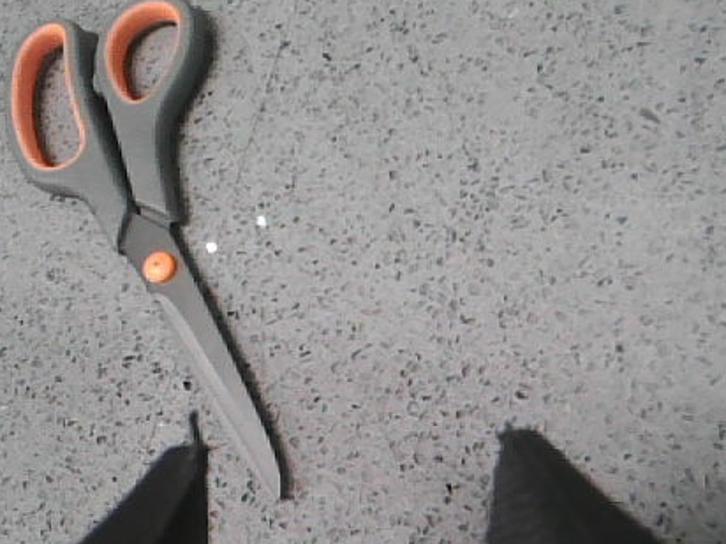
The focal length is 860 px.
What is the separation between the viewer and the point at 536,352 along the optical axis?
8.89 inches

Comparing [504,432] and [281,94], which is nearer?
[504,432]

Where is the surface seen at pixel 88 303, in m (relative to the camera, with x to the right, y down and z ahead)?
(-0.087, 0.010, 0.275)

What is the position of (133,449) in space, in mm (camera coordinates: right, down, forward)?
(-66, 51, 249)

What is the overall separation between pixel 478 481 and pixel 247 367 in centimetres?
7.5

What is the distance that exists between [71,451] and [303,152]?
115 millimetres

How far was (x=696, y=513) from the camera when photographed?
0.654ft

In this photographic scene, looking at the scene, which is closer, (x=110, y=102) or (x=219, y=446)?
(x=219, y=446)

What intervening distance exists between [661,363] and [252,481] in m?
0.111

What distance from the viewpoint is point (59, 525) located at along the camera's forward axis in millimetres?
246

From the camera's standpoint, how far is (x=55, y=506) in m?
0.248

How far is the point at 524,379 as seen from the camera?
8.81 inches

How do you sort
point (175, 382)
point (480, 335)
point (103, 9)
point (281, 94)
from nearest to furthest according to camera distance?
point (480, 335) → point (175, 382) → point (281, 94) → point (103, 9)

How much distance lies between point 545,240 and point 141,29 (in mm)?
172

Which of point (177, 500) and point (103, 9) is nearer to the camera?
point (177, 500)

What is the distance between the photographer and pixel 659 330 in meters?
0.219

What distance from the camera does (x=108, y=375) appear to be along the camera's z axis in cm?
26.2

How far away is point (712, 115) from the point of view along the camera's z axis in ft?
0.786

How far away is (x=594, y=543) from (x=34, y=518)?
8.15 inches

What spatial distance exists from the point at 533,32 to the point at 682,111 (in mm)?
54

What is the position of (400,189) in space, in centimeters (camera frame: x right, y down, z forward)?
(1.1, -2.5, 25.9)

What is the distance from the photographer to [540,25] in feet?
0.885

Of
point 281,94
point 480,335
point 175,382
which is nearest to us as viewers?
point 480,335
